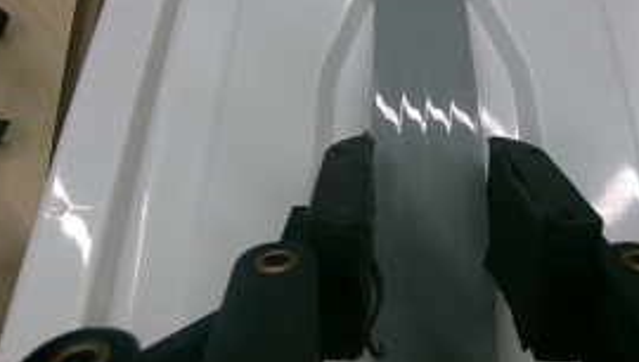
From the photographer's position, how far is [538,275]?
0.237 ft

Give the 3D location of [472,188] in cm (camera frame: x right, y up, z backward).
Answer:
(3.2, -0.2, -10.5)

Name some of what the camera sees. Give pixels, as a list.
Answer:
- white lid (240, 98)

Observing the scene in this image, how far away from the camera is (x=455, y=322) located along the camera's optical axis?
9.1 centimetres

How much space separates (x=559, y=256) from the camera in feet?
0.232

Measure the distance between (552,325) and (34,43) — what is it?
410 millimetres

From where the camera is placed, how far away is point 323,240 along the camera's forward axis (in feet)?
0.249

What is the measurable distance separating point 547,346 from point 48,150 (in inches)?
13.43

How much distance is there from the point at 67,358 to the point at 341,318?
0.035m

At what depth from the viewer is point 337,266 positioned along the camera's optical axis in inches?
3.00

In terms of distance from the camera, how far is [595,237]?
7.0 cm

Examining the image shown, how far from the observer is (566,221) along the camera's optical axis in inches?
2.73

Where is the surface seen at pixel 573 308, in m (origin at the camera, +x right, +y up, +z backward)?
(0.037, -0.019, -0.073)

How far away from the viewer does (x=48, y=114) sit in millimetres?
358
